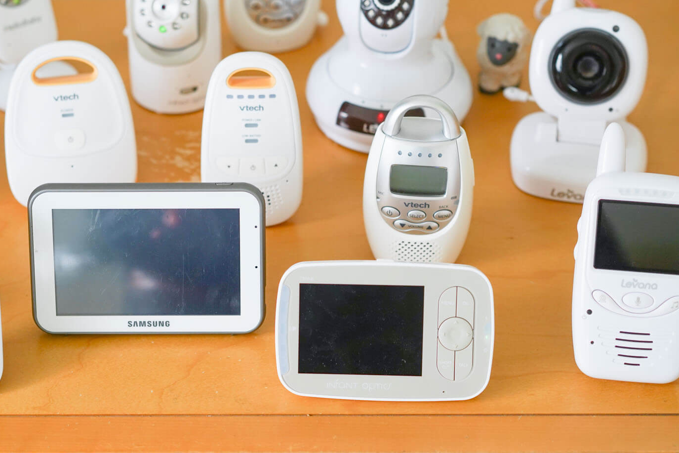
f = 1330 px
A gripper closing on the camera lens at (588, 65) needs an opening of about 5.2 cm.
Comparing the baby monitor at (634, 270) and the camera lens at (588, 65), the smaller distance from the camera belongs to the baby monitor.
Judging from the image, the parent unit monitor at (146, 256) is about 13.8 cm long.
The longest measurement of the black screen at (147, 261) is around 11.0 cm.
